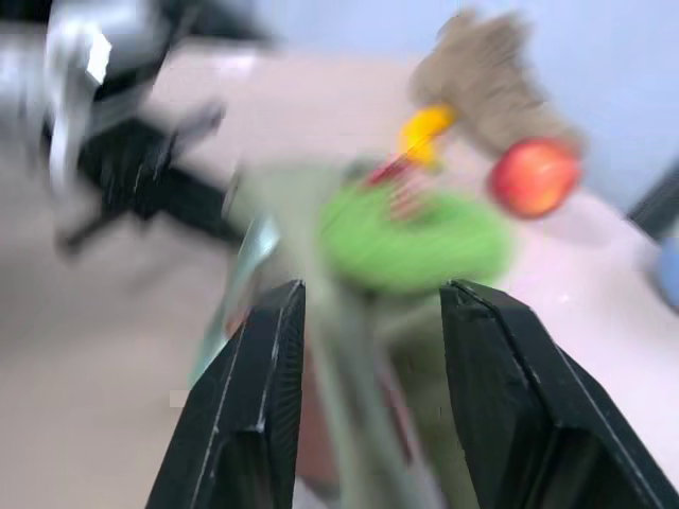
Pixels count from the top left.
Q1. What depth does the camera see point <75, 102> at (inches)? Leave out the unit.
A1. 7.3

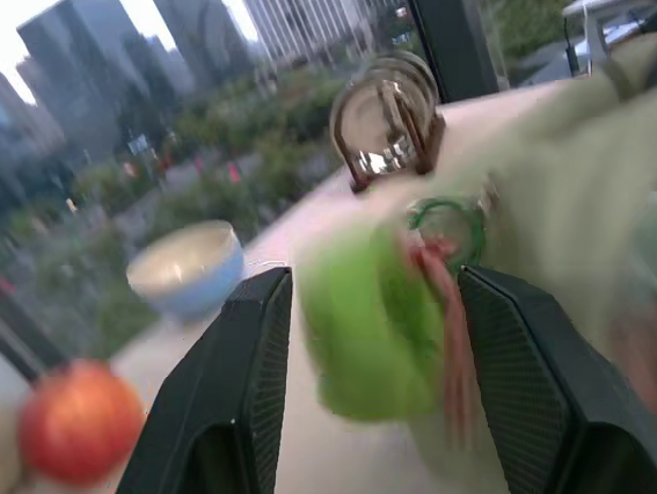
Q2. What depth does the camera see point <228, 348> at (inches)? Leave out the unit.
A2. 2.7

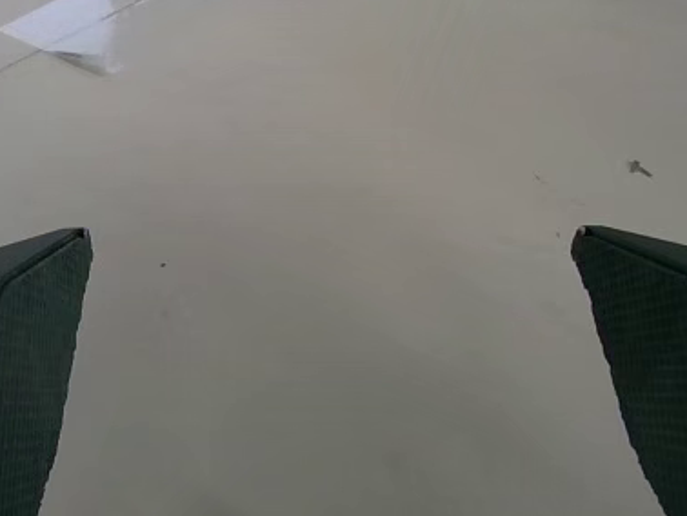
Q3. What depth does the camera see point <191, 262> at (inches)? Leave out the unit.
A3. 7.8

